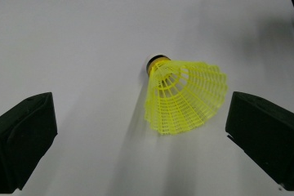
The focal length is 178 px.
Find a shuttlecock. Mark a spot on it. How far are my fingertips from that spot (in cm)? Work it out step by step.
Where the fingertips would meet: pixel (145, 101), depth ≈ 11.2 cm
Shuttlecock: pixel (183, 98), depth ≈ 16.8 cm
Forward = object depth − fingertip depth = 16.8 − 11.2 = 5.6 cm
Right of the fingertips ≈ 4.1 cm
Down from the fingertips ≈ -0.2 cm
Distance = √(forward² + right² + down²) = √(5.6² + 4.1² + (-0.2)²) = 6.9 cm
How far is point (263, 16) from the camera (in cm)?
25.3
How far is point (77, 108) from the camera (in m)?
0.175
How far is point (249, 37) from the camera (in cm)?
22.6
